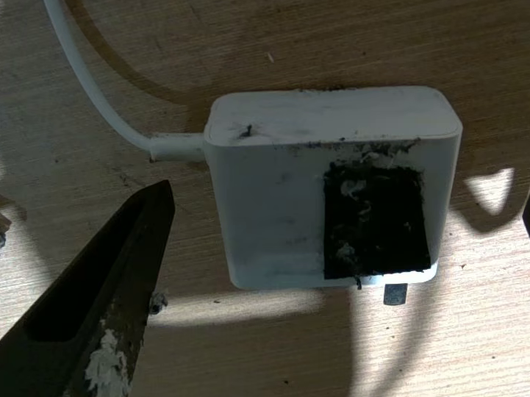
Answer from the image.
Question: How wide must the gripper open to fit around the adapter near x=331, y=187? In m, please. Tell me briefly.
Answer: To grasp the adapter near x=331, y=187, the gripper must open about 0.05 m.

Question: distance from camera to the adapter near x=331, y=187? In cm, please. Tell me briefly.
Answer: The range from the camera to the adapter near x=331, y=187 is 11 cm.

